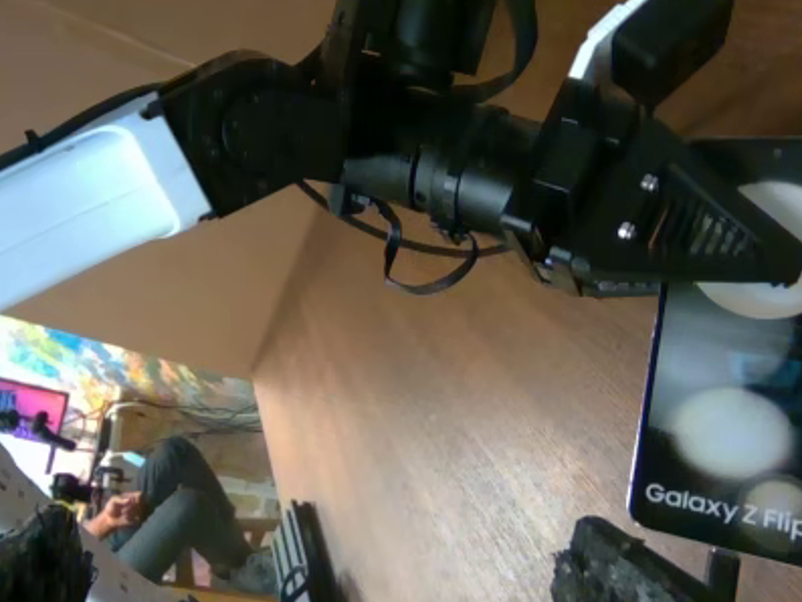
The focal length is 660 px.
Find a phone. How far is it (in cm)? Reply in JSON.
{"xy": [760, 352], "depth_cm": 26.7}
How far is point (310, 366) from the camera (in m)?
0.78
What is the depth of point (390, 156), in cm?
30.5
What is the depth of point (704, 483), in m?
0.27
